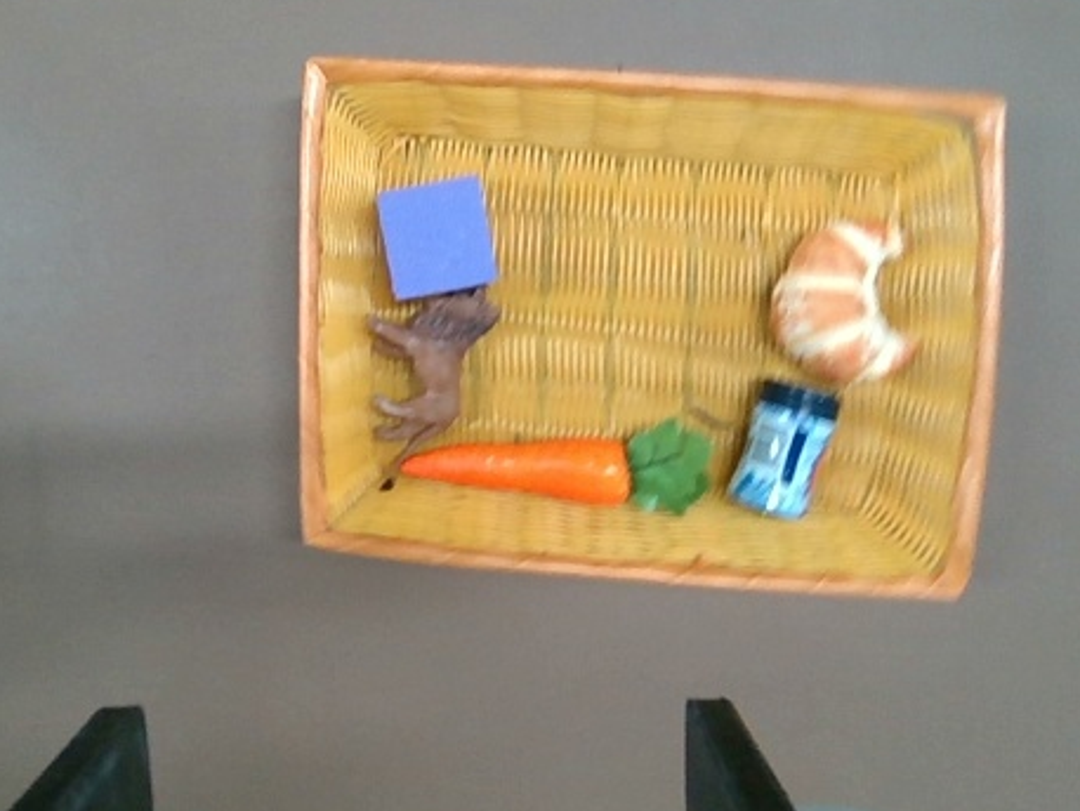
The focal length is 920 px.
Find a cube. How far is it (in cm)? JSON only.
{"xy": [437, 236], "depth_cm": 51.3}
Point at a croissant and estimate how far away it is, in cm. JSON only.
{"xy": [831, 326], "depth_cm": 52.9}
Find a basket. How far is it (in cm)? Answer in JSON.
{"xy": [652, 201], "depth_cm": 56.8}
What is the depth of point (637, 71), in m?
0.567
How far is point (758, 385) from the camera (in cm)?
57.8
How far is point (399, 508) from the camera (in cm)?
55.9
